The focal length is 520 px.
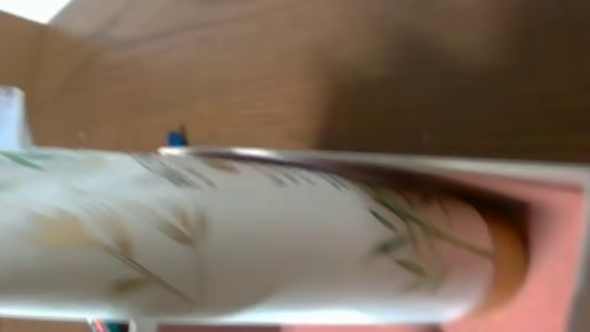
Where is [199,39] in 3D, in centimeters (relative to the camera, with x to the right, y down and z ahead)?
(-7.8, -10.3, 43.1)

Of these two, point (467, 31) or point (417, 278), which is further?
point (467, 31)

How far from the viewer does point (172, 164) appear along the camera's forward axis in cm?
12.4

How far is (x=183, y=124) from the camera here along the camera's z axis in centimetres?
43.0

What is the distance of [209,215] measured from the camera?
0.382 ft

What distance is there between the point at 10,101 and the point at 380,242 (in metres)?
0.128

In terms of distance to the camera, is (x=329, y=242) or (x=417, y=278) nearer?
(x=329, y=242)

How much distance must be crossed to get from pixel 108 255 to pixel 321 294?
5.4cm

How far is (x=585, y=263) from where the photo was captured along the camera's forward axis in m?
0.107

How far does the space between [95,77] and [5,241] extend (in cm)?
57.3

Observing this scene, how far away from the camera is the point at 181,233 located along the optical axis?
0.111 m

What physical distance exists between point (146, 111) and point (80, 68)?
0.236m

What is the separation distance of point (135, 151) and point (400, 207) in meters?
0.395

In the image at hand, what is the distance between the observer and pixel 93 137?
593mm

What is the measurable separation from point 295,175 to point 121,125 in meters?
0.441

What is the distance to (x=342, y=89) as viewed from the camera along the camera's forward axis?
0.963 feet

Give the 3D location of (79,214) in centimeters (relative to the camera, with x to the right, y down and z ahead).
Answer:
(-4.4, 1.0, 10.4)

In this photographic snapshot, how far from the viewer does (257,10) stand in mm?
372

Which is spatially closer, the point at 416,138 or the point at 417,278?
the point at 417,278

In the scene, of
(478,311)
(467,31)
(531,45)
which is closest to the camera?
(478,311)

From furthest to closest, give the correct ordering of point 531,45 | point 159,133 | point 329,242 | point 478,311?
point 159,133, point 531,45, point 478,311, point 329,242

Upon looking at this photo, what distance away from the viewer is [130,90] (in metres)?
0.529

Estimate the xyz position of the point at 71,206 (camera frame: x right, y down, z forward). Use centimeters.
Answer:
(-4.6, 0.8, 10.4)
